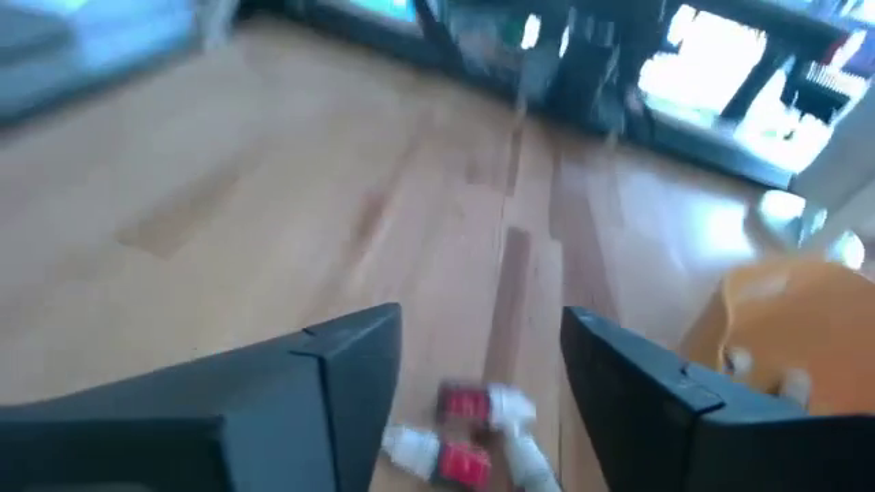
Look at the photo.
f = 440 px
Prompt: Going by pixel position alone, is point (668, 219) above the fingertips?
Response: yes

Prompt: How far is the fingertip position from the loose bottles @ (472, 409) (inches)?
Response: approximately 5 inches

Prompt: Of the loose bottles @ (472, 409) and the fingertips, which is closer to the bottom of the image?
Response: the loose bottles @ (472, 409)

